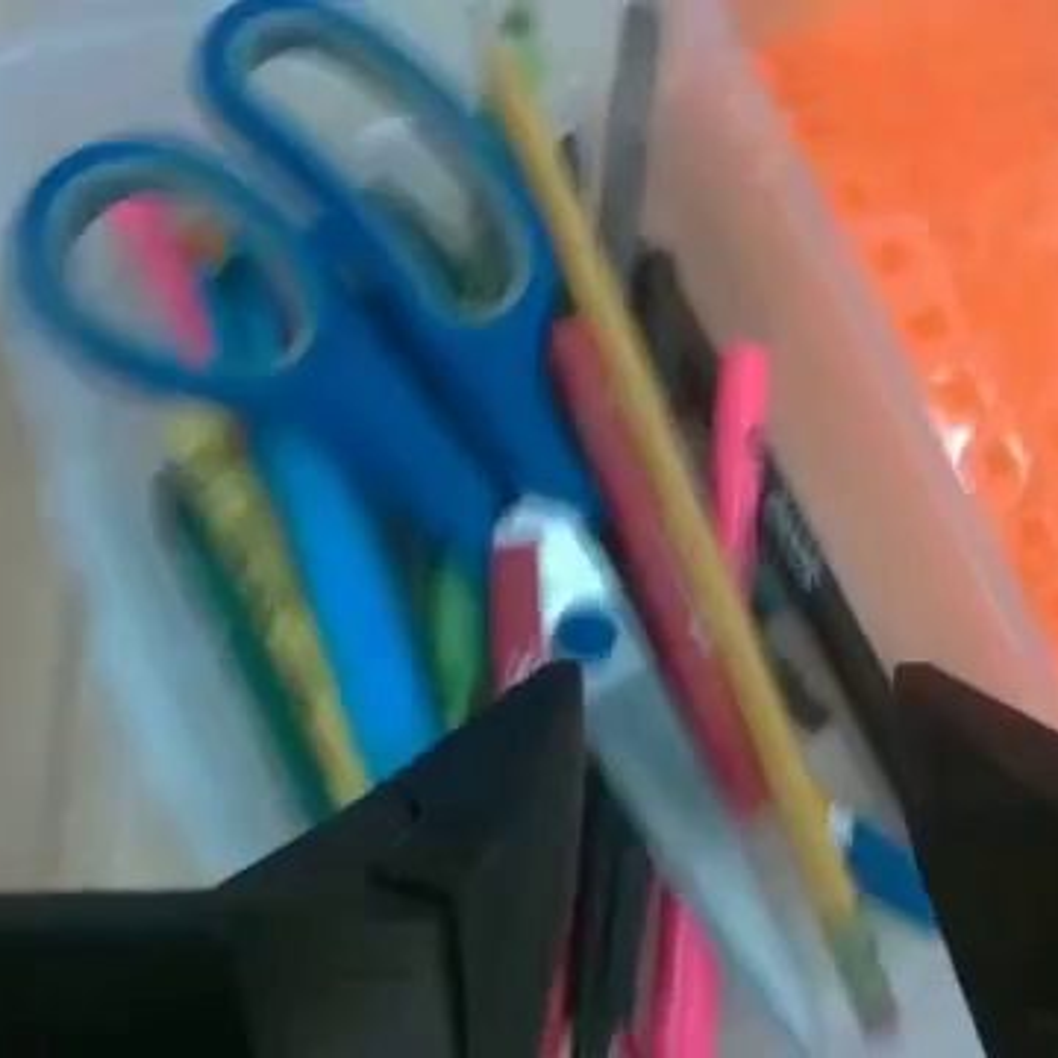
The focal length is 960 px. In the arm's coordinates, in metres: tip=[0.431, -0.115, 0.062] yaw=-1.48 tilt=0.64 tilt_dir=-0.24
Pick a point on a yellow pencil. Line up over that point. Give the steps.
Yellow pencil: at (800, 797)
Going straight down, the gripper lands at: (647, 720)
Gap right in the picture ≈ 0.024 m
Gap up in the picture ≈ -0.012 m
Picture right, in the arm's axes = (cos(yaw), sin(yaw)) = (cos(-1.48), sin(-1.48)) = (0.091, -0.996)
Picture up, in the arm's axes = (-sin(yaw), cos(yaw)) = (0.996, 0.091)
Move = gap right × picture right + gap up × picture up = 0.024 × (0.091, -0.996) + (-0.012) × (0.996, 0.091) = (-0.010, -0.025) m
Goal = tip + move = (0.431, -0.115) + (-0.010, -0.025) = (0.421, -0.140) m
Distance to move = √((-0.010)² + (-0.025)²) = 0.027 m
Lined up already (within 0.02 m)? 0.027 ≥ 0.02, so no
